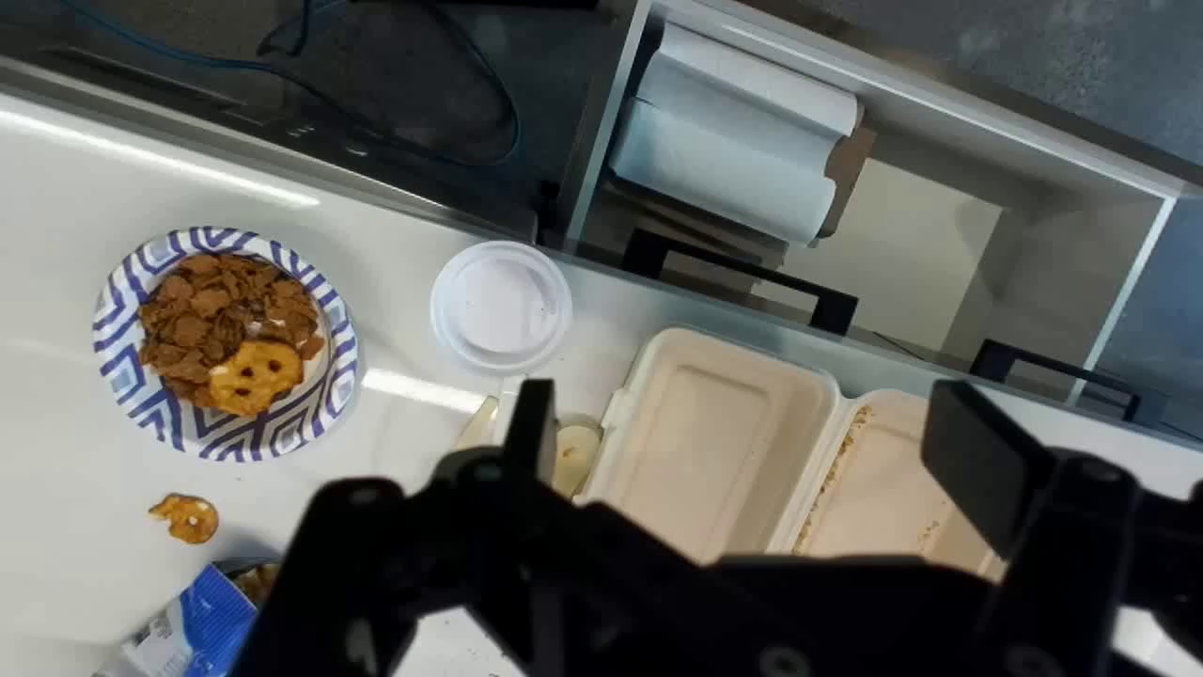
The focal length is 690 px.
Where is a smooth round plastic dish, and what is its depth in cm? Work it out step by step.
Position in the image: (504, 306)
Opposite edges: (429, 308), (572, 308)
Span in pixels = 572 - 429 = 143 px
Physical span ~ 9.4 cm
Depth = focal length * physical span / span in pixels = 690 * 9.4 / 143 = 45.4 cm
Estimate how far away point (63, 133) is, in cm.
41.7
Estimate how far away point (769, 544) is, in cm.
50.8
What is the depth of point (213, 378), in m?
0.443
